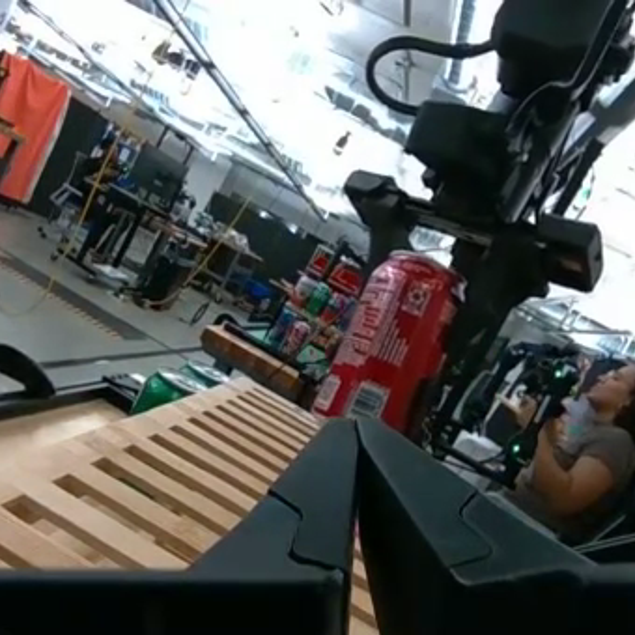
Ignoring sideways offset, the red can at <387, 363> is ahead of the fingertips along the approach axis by 248 mm.
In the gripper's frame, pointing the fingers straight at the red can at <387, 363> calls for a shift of 41 mm to the right and 84 mm down.
